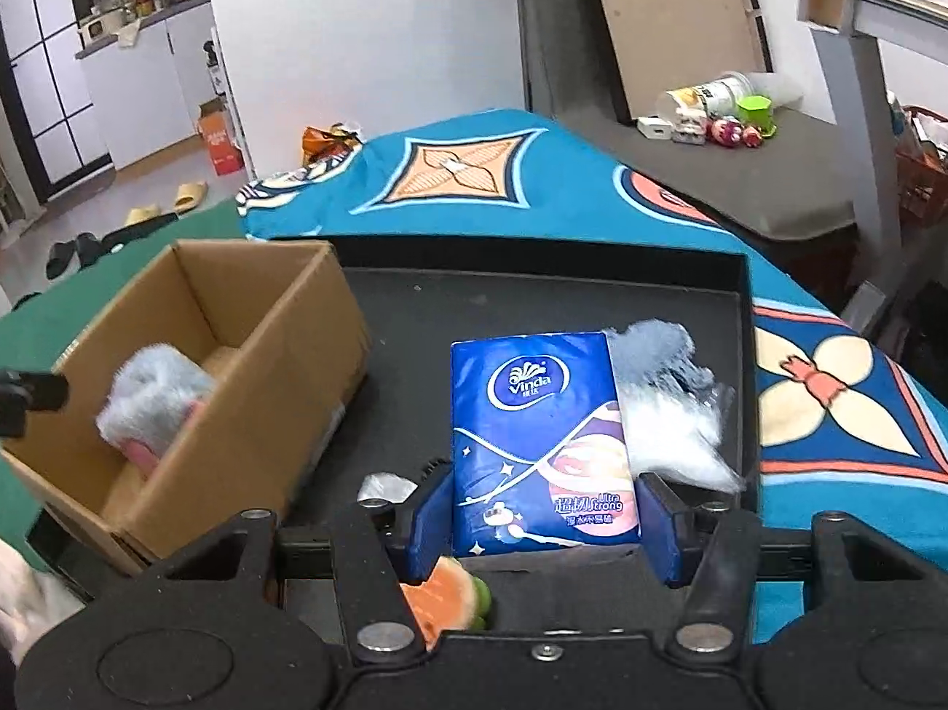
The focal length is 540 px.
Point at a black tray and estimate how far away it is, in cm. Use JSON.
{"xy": [428, 294], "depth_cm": 40.1}
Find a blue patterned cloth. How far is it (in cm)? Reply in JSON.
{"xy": [852, 436], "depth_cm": 27.9}
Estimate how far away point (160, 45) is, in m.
1.724
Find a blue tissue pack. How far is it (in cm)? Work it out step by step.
Location: (541, 459)
Edge pixels: (452, 448), (623, 436)
Size in pixels = sqrt((623 - 452)**2 + (448 - 436)**2) = 171 px
Real size ~ 4.3 cm
Depth = focal length * real size / size in pixels = 540 * 4.3 / 171 = 13.6 cm
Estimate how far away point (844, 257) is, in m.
0.570
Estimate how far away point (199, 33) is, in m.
1.794
